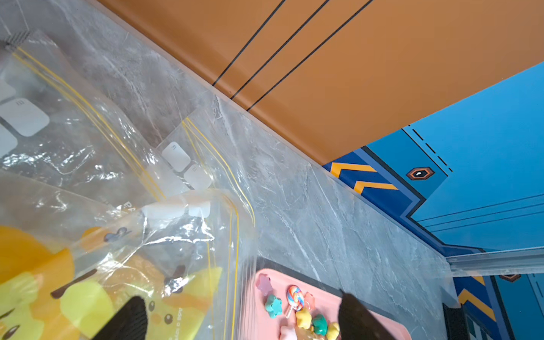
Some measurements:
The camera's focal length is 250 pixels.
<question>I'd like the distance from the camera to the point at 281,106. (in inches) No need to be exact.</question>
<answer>It's roughly 17 inches from the lens.</answer>
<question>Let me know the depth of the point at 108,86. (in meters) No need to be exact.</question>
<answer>0.26 meters, roughly.</answer>
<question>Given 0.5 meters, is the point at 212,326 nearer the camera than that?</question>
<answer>yes</answer>
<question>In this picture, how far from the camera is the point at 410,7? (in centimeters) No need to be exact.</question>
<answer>That's 30 centimeters.</answer>
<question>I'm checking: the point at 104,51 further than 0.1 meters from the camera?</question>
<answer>yes</answer>
